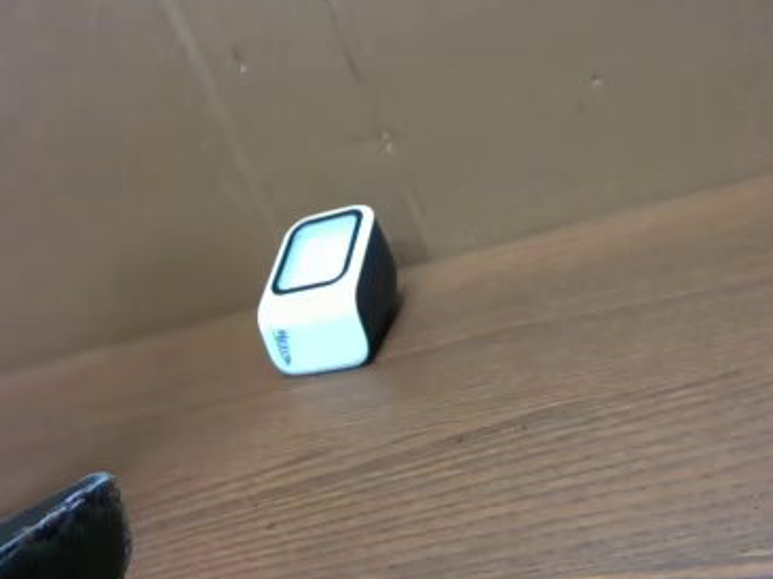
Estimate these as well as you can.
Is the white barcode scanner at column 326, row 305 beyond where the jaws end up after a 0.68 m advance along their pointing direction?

Nope

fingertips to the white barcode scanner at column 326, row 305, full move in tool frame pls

It's 0.098 m left, 0.172 m down and 0.381 m forward in the gripper's frame.

